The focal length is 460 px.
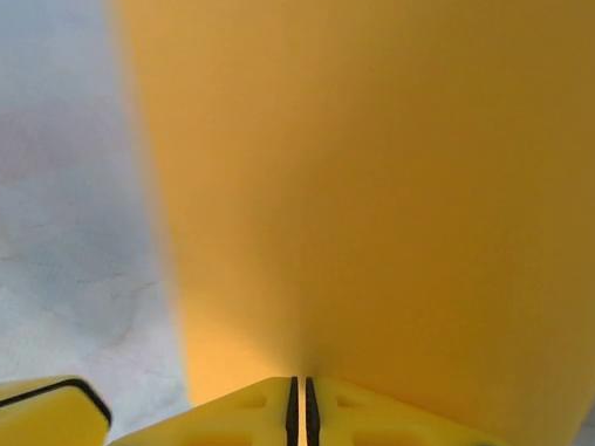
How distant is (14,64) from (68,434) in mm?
102

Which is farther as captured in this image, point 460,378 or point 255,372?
point 255,372

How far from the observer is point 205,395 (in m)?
0.133

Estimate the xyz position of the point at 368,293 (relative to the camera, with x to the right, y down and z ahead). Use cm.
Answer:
(1.2, 1.2, 8.1)

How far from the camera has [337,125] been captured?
77mm

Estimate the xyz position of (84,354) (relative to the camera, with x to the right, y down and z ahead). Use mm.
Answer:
(-86, 53, 183)

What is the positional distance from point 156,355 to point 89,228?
4.6 centimetres

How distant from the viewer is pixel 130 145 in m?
0.115

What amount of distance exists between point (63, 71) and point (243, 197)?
64 mm

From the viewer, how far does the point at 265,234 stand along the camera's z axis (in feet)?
0.313

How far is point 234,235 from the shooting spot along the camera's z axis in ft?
0.338

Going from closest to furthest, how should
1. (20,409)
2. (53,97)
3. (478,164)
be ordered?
(478,164)
(20,409)
(53,97)

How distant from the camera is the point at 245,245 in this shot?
0.101m

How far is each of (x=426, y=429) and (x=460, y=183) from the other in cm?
3.7

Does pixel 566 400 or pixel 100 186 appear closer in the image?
pixel 566 400

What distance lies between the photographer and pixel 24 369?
0.785 ft

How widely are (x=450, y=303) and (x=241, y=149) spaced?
0.049m

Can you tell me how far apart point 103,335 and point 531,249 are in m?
0.150

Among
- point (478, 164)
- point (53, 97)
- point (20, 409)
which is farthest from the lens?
point (53, 97)

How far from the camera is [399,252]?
7.5 centimetres

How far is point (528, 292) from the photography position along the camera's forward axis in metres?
0.067

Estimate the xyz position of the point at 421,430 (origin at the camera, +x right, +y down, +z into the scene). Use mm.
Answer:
(18, 31, 68)

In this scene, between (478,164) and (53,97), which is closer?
(478,164)
